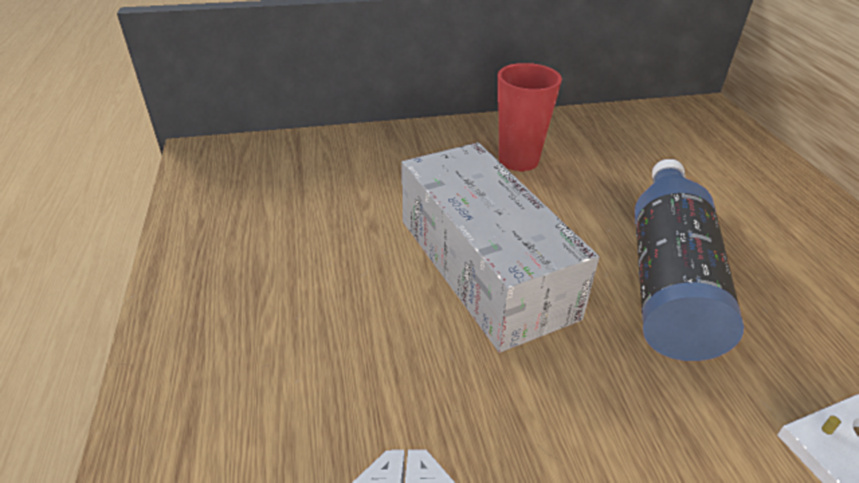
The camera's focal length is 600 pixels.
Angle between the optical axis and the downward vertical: 50°
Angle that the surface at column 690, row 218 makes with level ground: 1°
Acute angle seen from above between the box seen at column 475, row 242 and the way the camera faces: 27°
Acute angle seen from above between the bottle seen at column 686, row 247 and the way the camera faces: 12°
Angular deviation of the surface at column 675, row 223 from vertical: 68°
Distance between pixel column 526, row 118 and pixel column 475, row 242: 21 cm
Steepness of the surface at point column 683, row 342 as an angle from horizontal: 90°
